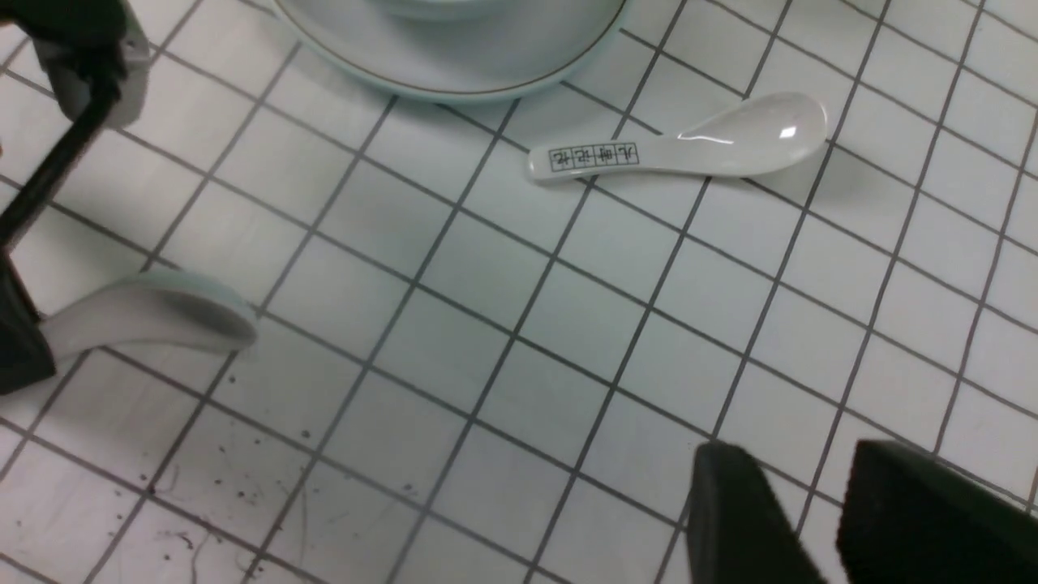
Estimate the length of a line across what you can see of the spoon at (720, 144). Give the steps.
Real size ~ 11.7 cm
Endpoints: (570, 179), (825, 120)
Apparent size = sqrt((825 - 570)**2 + (179 - 120)**2) = 262 px
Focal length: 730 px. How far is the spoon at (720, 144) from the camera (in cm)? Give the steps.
Distance = focal length * real size / apparent size = 730 * 11.7 / 262 = 32.6 cm
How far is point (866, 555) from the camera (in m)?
0.101
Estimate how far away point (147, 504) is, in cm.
27.6
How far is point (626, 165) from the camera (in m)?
0.333
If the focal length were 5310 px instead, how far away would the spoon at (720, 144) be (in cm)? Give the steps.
Distance = focal length * real size / apparent size = 5310 * 11.7 / 262 = 237.1 cm
